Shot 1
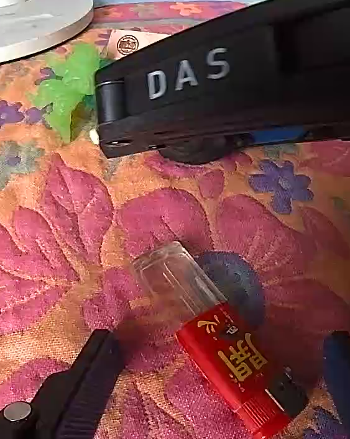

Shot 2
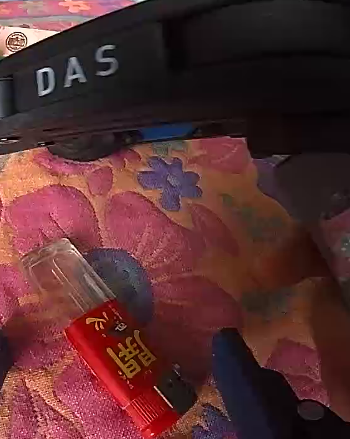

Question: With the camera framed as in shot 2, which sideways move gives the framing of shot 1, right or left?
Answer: left

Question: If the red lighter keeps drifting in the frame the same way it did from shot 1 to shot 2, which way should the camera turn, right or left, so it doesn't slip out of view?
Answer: left

